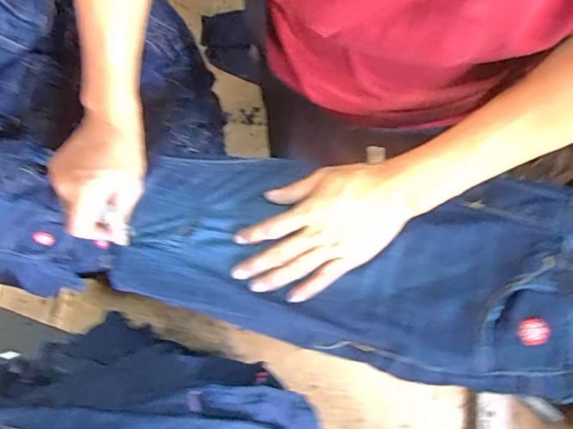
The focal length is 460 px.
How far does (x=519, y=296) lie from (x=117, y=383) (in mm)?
928

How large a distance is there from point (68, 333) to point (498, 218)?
138.6cm

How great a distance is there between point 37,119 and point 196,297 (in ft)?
1.032

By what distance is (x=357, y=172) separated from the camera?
17.40 inches

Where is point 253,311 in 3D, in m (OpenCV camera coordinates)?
(-0.033, 0.099, 0.466)

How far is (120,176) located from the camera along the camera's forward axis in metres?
0.484

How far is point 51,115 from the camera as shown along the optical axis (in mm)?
597

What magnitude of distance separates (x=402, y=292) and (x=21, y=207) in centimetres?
51.8

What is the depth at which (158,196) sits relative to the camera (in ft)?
1.682

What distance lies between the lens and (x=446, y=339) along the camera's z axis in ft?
1.364

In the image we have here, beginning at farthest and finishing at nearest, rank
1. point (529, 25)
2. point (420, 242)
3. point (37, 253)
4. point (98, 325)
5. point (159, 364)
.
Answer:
point (98, 325), point (159, 364), point (37, 253), point (420, 242), point (529, 25)

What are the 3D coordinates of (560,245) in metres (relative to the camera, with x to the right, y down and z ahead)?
(0.259, 0.030, 0.423)

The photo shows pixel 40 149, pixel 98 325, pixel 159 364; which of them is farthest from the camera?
pixel 98 325

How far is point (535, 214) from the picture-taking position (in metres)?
0.447

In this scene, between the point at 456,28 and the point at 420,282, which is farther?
the point at 420,282

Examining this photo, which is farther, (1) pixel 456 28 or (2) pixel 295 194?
(2) pixel 295 194

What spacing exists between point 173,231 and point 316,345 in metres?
0.192

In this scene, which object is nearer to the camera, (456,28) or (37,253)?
(456,28)

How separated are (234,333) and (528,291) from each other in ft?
3.444

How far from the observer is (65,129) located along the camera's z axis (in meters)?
0.613

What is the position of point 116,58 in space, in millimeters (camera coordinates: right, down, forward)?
(-163, -149, 455)

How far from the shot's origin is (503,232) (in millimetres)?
451

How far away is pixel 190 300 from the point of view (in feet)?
1.588
